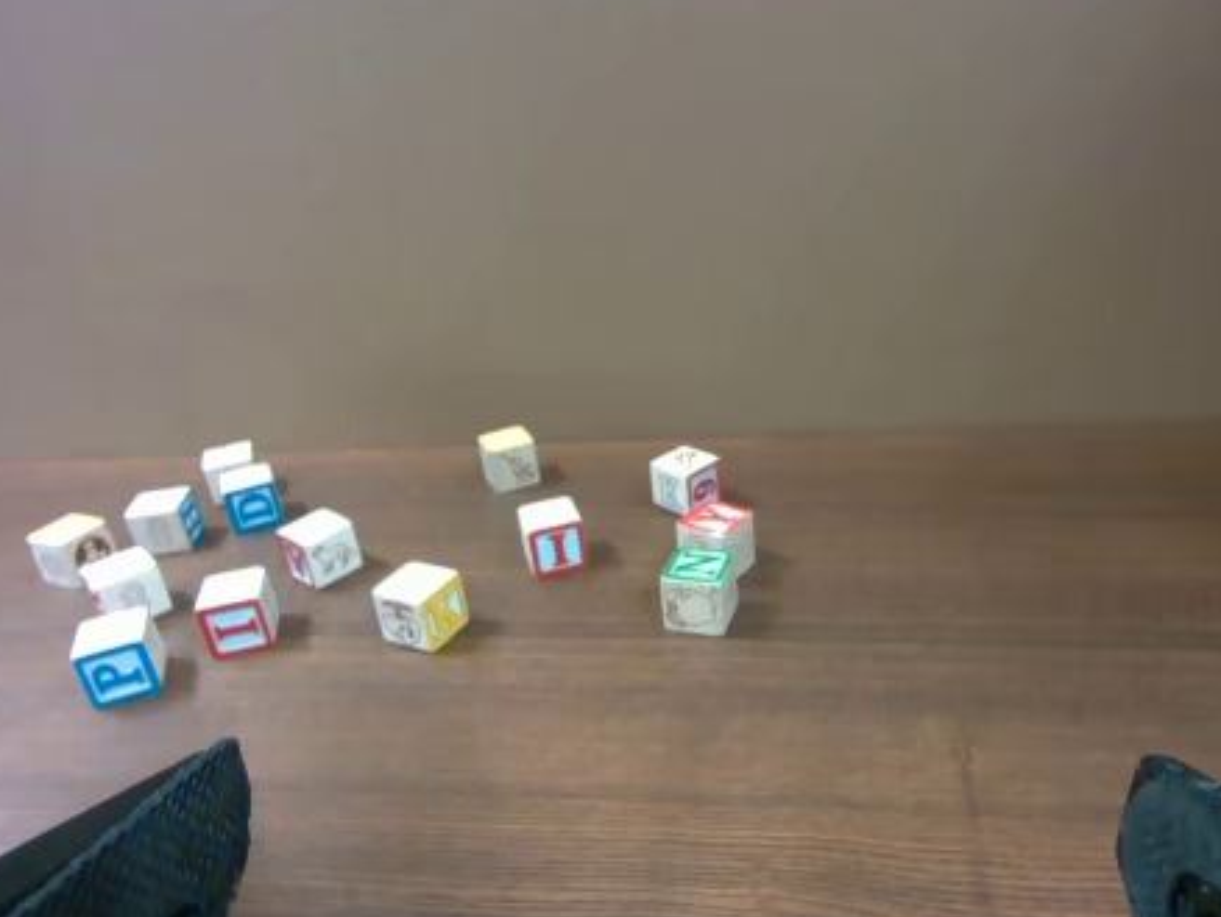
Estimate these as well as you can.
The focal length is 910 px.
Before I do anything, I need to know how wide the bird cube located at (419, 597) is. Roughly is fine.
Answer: Width-wise, the bird cube located at (419, 597) comes in at 4 cm.
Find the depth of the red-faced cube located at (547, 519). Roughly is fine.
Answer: From where the picture was taken, the red-faced cube located at (547, 519) is about 48 cm away.
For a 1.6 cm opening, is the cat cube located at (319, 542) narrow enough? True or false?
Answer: false
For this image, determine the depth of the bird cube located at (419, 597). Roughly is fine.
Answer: Along the camera's viewing axis, the bird cube located at (419, 597) is 42 cm out.
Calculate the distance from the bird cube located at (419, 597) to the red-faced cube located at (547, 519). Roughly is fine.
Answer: The vector from the bird cube located at (419, 597) to the red-faced cube located at (547, 519) has a length of 8 cm.
